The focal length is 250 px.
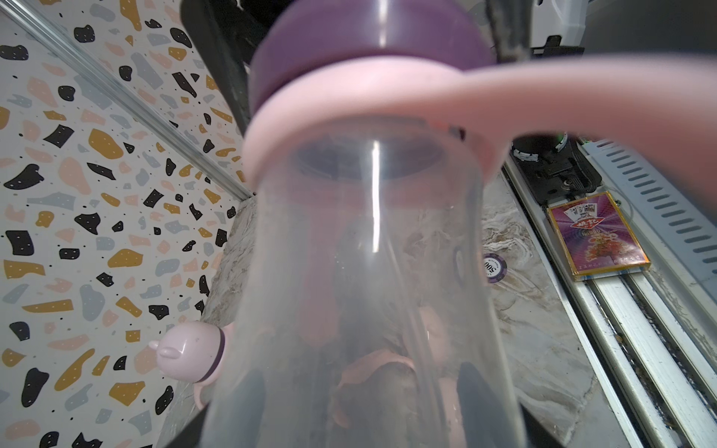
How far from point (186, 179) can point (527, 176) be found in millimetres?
822

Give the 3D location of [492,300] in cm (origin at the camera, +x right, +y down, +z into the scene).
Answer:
(18.0, 8.2, 32.4)

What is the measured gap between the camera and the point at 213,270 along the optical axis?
2.355 ft

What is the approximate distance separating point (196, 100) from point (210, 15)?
71.4 cm

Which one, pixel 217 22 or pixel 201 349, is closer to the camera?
pixel 217 22

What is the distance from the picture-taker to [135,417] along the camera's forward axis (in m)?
0.491

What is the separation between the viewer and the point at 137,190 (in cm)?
60.0

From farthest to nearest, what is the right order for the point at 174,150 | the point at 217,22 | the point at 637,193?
the point at 174,150 → the point at 637,193 → the point at 217,22

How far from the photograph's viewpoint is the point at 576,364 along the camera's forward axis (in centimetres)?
25.7

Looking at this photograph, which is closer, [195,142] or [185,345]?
[185,345]

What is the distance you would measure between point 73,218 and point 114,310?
18.6 centimetres

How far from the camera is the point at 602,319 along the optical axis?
0.871ft

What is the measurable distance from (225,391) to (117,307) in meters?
0.653

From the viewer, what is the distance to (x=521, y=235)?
0.349 m

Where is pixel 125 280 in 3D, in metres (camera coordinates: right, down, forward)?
(-0.492, 0.093, 0.535)

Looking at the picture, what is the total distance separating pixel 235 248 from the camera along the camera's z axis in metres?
0.708

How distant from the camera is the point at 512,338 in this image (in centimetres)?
29.4
